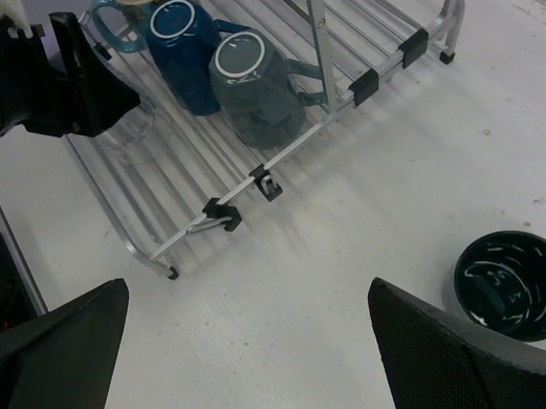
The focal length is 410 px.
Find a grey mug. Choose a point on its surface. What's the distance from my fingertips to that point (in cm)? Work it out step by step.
Where the fingertips would meet: at (245, 275), depth ~ 14.9 cm
Grey mug: at (257, 88), depth ~ 36.5 cm
Ahead = object depth - fingertip depth = 36.5 - 14.9 = 21.6 cm
Right of the fingertips ~ 0.8 cm
Down from the fingertips ~ -13.9 cm
Total distance = sqrt(ahead**2 + right**2 + down**2) = sqrt(21.6**2 + 0.8**2 + (-13.9)**2) = 25.7 cm
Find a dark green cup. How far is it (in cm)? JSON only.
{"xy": [514, 285], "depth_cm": 38.7}
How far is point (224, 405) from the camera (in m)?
0.434
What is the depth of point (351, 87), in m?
0.408
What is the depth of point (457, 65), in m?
0.476
